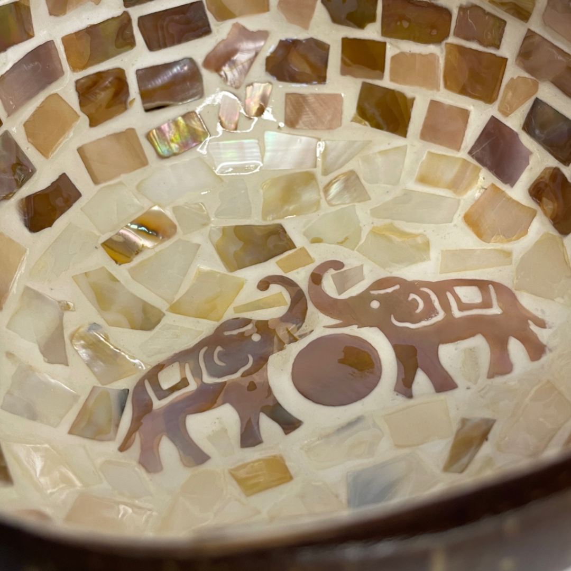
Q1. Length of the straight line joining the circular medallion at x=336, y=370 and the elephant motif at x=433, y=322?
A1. 2.4 centimeters

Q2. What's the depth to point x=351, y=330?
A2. 20.2 centimeters

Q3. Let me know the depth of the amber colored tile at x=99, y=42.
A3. 20.4 centimeters

